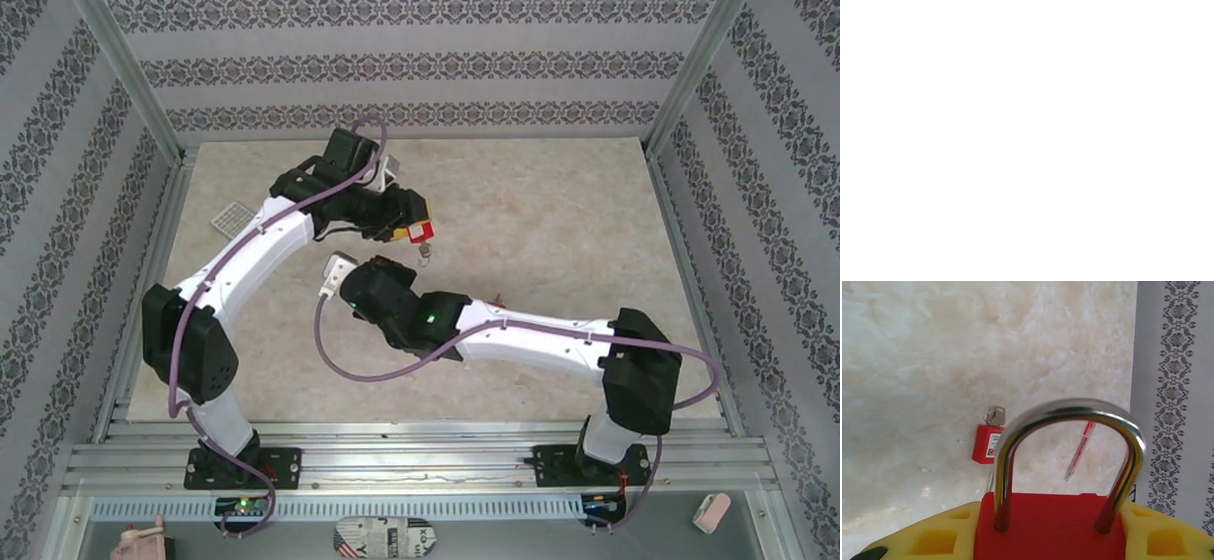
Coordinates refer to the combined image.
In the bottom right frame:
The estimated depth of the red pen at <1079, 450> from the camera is 52.4 centimeters.
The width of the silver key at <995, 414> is 2.4 centimeters.
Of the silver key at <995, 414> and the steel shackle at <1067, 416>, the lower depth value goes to the steel shackle.
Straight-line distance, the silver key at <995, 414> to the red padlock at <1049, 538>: 29.7 centimeters.
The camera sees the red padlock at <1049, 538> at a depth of 7.2 centimeters.
